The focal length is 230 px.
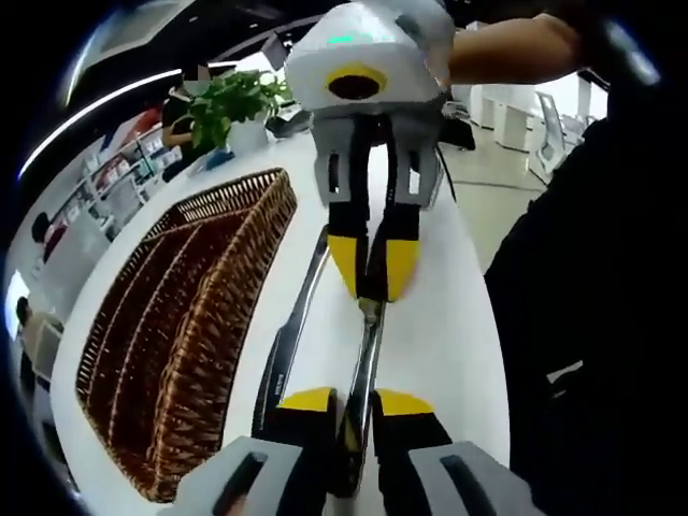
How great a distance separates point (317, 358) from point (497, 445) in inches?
5.12

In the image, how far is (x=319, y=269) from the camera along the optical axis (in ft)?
0.65

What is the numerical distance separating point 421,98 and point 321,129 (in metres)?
0.07

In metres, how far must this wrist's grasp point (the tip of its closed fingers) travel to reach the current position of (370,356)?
0.02

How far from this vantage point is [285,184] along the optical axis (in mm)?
241

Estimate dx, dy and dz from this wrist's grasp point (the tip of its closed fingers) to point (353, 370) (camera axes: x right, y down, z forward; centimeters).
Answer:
(0.1, 0.8, 1.1)

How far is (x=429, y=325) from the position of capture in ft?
0.48

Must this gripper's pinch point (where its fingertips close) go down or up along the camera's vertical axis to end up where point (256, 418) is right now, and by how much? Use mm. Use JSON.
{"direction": "down", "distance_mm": 42}

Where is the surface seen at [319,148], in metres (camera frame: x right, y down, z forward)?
(-0.024, -0.084, 0.130)

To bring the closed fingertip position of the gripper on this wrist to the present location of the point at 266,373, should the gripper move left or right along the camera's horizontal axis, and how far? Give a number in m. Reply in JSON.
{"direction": "left", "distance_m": 0.060}

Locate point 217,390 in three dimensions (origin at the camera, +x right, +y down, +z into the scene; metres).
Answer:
(-0.094, 0.076, 0.119)

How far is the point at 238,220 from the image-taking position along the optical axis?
20.3 cm

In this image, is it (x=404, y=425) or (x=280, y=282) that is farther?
(x=280, y=282)

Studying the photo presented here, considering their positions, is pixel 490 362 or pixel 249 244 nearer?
pixel 490 362

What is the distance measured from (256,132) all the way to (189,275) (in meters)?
0.63

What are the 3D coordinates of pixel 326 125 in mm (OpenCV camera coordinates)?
(-19, -98, 121)

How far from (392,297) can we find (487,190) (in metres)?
1.84

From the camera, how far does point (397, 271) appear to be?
0.483ft

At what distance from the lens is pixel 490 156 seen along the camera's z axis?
1.99 metres

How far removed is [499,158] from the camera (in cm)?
194.6

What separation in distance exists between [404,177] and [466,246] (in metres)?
0.10

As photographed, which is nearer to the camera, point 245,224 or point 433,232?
point 245,224

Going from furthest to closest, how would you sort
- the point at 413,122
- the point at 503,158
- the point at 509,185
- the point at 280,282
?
the point at 503,158
the point at 509,185
the point at 280,282
the point at 413,122

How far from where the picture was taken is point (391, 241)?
0.14m

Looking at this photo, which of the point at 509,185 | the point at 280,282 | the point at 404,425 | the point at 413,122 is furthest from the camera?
the point at 509,185

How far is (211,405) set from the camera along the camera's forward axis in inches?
4.30

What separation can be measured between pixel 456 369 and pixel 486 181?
2.04 meters
